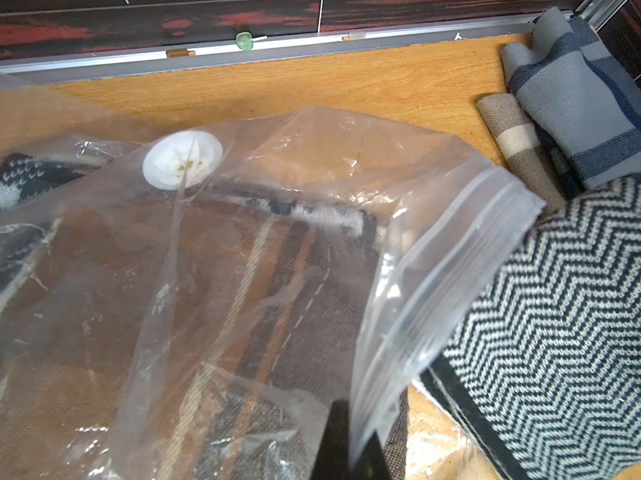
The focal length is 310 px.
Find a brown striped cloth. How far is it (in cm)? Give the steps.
Pixel: (513, 130)
Opposite edges: (506, 161), (541, 142)
Size in the image = √((541 − 506)² + (161 − 142)²) = 40 px
Physical size ≈ 5.3 cm
Distance from the camera = focal length × physical size ÷ size in the image = 310 × 5.3 ÷ 40 = 41.1 cm
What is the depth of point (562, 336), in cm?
11.9
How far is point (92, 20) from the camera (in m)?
0.329
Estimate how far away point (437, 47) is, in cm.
45.5
